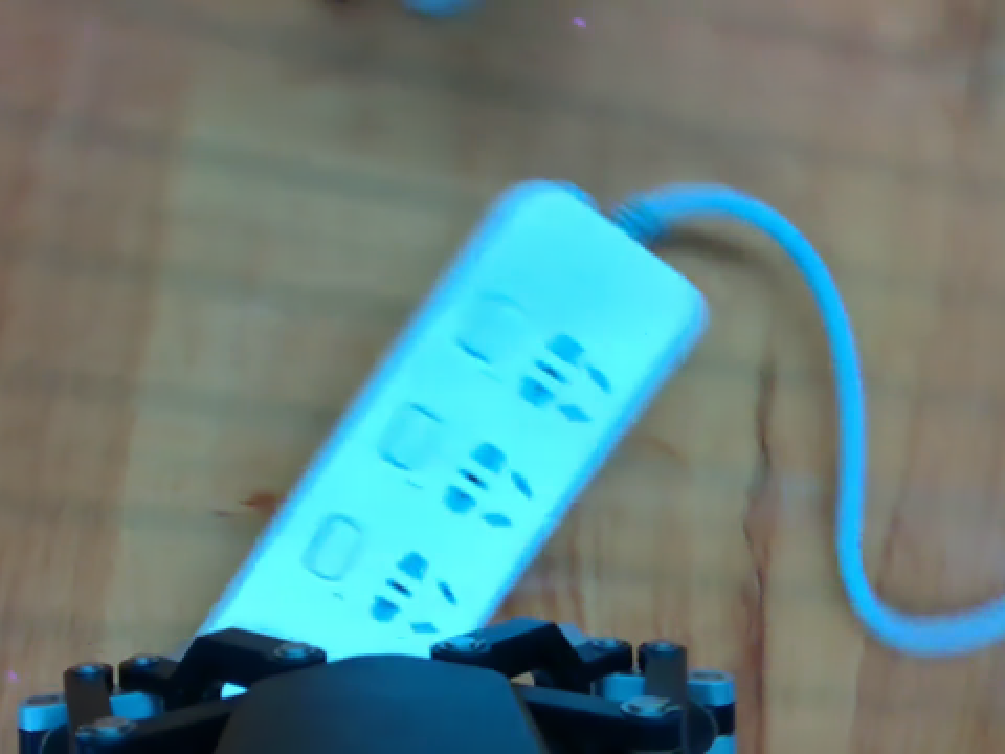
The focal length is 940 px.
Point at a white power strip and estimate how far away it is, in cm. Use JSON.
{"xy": [555, 327], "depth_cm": 29.8}
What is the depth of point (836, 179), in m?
0.334
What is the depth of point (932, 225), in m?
0.340
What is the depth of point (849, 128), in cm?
33.3
